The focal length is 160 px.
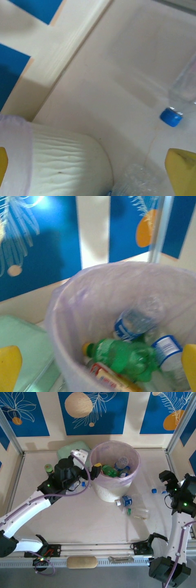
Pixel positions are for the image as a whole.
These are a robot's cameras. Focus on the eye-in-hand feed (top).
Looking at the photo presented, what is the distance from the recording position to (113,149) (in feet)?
1.238

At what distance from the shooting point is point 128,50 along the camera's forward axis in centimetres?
42.1

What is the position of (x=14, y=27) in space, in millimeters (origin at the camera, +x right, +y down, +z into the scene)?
(-251, -214, 461)

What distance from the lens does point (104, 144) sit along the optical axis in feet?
1.306

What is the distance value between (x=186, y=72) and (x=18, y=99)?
592 mm

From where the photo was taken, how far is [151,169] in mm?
311

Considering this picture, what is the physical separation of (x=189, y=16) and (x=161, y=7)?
80 mm

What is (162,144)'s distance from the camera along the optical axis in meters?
0.309

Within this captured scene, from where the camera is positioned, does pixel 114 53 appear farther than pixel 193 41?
Yes

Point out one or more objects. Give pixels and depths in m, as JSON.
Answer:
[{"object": "blue-capped bottle", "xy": [195, 86], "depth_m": 0.297}]

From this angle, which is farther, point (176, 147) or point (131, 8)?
point (131, 8)

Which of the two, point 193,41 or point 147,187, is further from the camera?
point 193,41

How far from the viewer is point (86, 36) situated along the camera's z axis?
0.585 m

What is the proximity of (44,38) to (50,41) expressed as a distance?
2.4 centimetres

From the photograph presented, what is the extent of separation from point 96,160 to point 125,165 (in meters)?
0.064

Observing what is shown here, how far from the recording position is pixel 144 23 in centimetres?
40.9

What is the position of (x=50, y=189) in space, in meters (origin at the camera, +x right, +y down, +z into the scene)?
(-0.071, 0.137, 0.233)

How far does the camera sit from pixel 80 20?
53.9 centimetres
